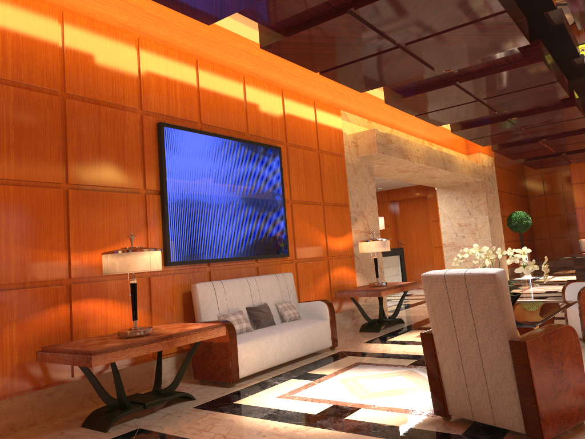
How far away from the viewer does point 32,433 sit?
145 inches

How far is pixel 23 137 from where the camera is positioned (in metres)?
4.04

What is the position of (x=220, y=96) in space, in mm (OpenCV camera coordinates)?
(-855, -1216, 5986)

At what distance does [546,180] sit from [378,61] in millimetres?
15483

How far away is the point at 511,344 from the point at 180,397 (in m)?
2.79

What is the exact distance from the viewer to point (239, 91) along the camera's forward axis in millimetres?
6275

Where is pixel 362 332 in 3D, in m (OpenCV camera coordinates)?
(0.98, 1.87, 7.10)

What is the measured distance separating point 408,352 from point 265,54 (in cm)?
421

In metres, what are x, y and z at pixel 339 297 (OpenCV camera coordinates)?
(0.65, 1.38, 7.11)

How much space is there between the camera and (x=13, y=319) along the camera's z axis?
12.5 ft

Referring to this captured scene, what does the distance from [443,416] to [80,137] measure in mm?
3631

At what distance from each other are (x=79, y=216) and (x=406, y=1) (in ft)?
11.2

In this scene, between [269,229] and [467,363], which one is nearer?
[467,363]

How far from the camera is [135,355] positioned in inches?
142

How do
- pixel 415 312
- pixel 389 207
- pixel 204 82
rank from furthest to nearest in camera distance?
pixel 389 207, pixel 415 312, pixel 204 82

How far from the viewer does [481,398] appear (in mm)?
2975

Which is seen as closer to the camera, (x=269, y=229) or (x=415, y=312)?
(x=269, y=229)

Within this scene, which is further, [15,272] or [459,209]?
[459,209]

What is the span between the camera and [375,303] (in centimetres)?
846

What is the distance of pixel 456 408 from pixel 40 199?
136 inches

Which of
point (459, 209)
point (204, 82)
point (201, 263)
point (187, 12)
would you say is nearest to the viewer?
point (187, 12)

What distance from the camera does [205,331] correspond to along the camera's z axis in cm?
416

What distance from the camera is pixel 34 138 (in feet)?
13.5
